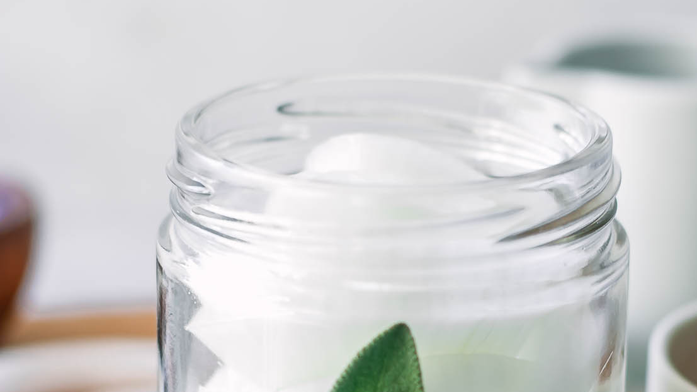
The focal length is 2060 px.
**What's the 3D distance the point at [320, 259] to the jar rim at [493, 99] in mm?**
66 mm

**From the camera, how far is the point at [326, 115] in mm?**
355 mm

**how far is it the point at [218, 251] to the point at [326, 115]
(in mm)**
51 mm

**How much distance separates the camera from the jar rim in mm?**
350 mm

**How far away does the point at [218, 251] sit from the point where this was shot in mm?**
313 mm

**depth from camera for the point at [320, 259]
(in mm)**
298 mm

**Tell me the distance from the viewpoint to the point at [188, 359]. (in mm)**
322 mm

